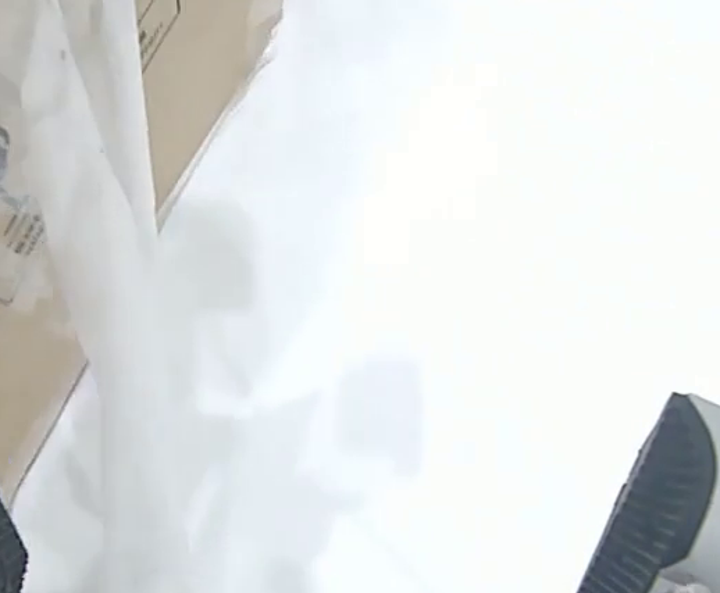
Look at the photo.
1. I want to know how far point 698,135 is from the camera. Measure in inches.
11.3
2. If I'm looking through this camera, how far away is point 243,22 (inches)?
8.2
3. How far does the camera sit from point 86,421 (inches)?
9.1
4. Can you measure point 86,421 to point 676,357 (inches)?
9.1
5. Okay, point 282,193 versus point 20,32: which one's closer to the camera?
point 20,32
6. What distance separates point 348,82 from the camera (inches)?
10.3
